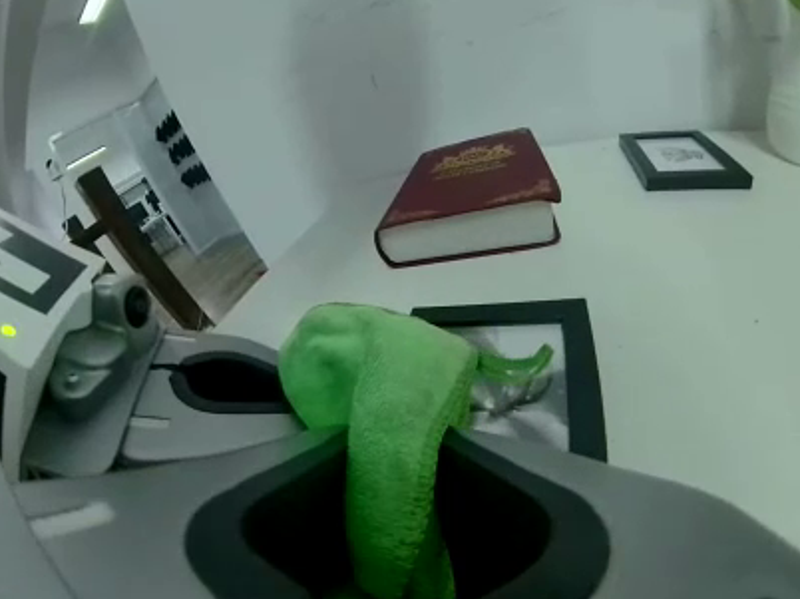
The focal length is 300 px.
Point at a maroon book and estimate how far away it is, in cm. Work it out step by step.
Pixel: (478, 196)
Endpoints: (386, 213), (556, 182)
Span in pixels = sqrt((556 - 386)**2 + (213 - 182)**2) = 173 px
True span ~ 14.9 cm
Distance from the camera = focal length * true span / span in pixels = 300 * 14.9 / 173 = 25.8 cm
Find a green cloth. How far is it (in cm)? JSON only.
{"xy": [383, 373], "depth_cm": 10.1}
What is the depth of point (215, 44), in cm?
45.6
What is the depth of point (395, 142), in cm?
49.0
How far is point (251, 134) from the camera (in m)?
0.577
